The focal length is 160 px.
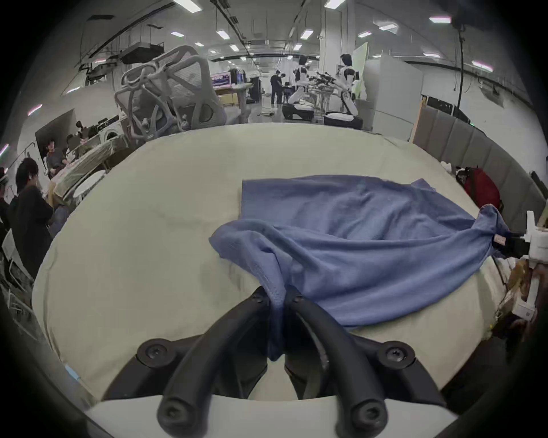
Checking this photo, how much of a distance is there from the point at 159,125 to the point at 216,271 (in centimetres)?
166.0

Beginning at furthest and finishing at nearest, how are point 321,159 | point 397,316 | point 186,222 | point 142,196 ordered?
point 321,159
point 142,196
point 186,222
point 397,316

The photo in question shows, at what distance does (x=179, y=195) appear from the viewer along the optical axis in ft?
1.10

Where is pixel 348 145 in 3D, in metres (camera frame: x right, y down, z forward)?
(0.310, -0.309, 0.592)

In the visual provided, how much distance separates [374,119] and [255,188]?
3.34 m

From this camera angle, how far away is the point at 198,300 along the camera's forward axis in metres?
0.18

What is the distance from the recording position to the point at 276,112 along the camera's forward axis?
371.8 centimetres

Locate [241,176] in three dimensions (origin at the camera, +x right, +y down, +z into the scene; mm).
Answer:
(-82, -104, 383)

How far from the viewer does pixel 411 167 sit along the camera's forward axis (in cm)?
50.6

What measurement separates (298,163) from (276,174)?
92 mm

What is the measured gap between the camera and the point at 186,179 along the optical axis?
0.39m

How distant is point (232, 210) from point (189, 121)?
100.6cm

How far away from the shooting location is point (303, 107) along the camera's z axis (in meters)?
3.01

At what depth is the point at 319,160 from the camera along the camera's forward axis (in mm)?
464

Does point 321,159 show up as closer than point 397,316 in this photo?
No

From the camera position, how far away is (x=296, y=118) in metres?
3.16

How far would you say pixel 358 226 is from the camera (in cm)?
23.9

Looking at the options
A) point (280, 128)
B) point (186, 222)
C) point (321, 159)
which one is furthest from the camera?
point (280, 128)

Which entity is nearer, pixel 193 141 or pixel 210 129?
pixel 193 141

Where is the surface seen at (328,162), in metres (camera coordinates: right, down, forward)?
(0.161, -0.170, 0.451)

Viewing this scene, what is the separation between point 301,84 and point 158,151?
3439mm

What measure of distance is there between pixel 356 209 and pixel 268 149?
1.220 feet

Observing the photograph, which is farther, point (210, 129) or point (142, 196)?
point (210, 129)
